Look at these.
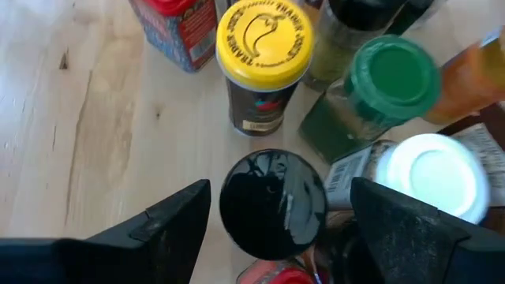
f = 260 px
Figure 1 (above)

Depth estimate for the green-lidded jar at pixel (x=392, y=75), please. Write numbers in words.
Twelve centimetres.
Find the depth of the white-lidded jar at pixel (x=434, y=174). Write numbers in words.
Eleven centimetres.
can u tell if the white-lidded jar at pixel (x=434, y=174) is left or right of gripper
Right.
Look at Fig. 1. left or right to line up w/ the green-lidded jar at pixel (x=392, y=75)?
Right.
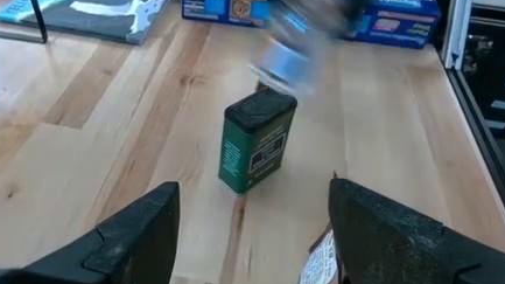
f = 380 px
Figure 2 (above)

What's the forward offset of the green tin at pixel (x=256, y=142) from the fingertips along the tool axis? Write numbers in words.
Eighteen centimetres.
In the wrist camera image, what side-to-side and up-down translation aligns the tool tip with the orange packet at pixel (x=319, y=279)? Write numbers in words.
Five centimetres to the right, nine centimetres down.
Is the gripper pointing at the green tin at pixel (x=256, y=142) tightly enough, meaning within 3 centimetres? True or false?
False.
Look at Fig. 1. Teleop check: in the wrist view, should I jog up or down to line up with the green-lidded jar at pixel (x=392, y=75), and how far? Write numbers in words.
Four centimetres up.
